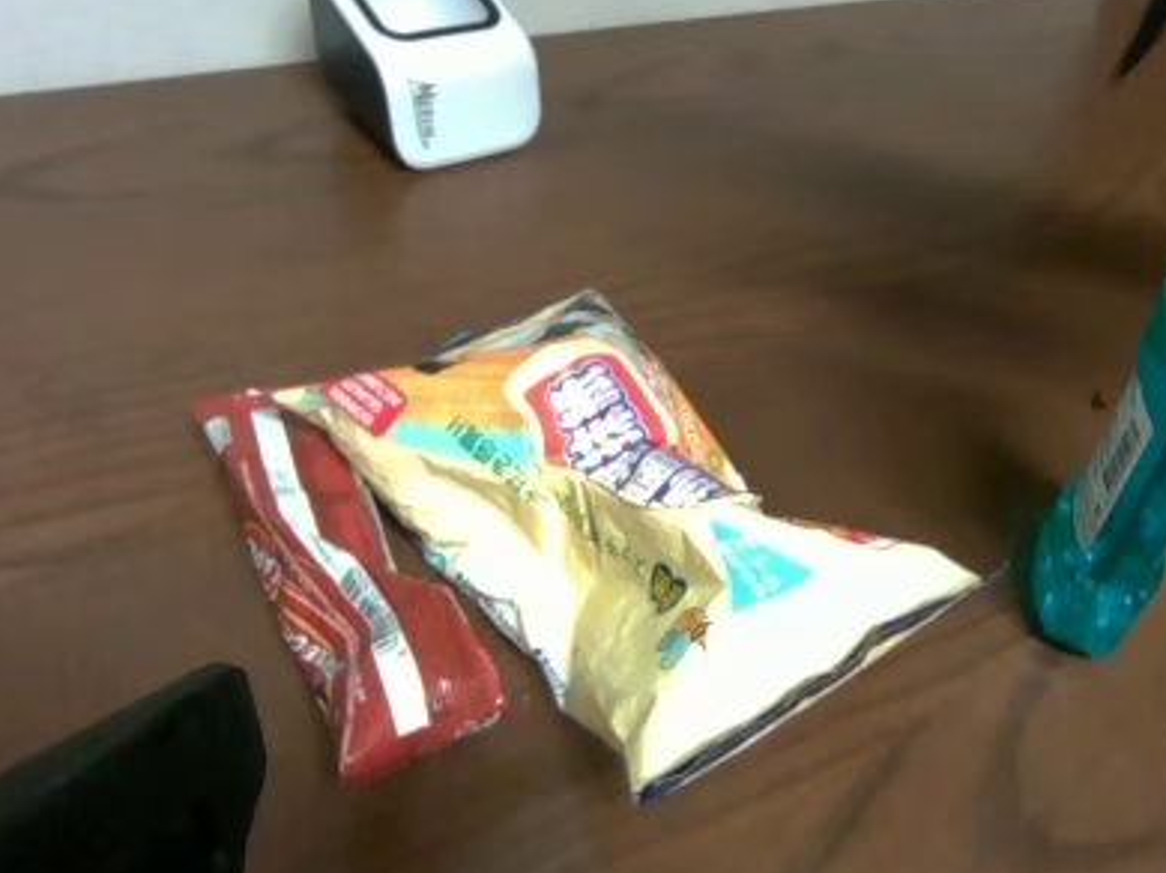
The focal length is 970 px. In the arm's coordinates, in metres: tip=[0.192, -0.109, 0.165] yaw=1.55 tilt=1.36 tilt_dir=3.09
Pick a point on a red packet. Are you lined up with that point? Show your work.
Red packet: pixel (399, 671)
Going straight down, the gripper lands: below the image
Error right in the image ≈ -0.063 m
Error up in the image ≈ 0.099 m
Image right, in the arm's axes = (cos(yaw), sin(yaw)) = (cos(1.55), sin(1.55)) = (0.021, 1.000)
Image up, in the arm's axes = (-sin(yaw), cos(yaw)) = (-1.000, 0.021)
Move = error right × image right + error up × image up = -0.063 × (0.021, 1.000) + 0.099 × (-1.000, 0.021) = (-0.100, -0.061) m
Goal = tip + move = (0.192, -0.109) + (-0.100, -0.061) = (0.092, -0.170) m
Length of the move = √((-0.100)² + (-0.061)²) = 0.117 m
Lined up (within 0.02 m)? 0.117 ≥ 0.02, so no
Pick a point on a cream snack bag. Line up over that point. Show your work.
Cream snack bag: pixel (698, 611)
Going straight down, the gripper lands: below the image
Error right in the image ≈ 0.012 m
Error up in the image ≈ 0.101 m
Image right, in the arm's axes = (cos(yaw), sin(yaw)) = (cos(1.55), sin(1.55)) = (0.021, 1.000)
Image up, in the arm's axes = (-sin(yaw), cos(yaw)) = (-1.000, 0.021)
Move = error right × image right + error up × image up = 0.012 × (0.021, 1.000) + 0.101 × (-1.000, 0.021) = (-0.101, 0.014) m
Goal = tip + move = (0.192, -0.109) + (-0.101, 0.014) = (0.091, -0.095) m
Length of the move = √((-0.101)² + 0.014²) = 0.102 m
Already lined up (within 0.02 m)? 0.102 ≥ 0.02, so no
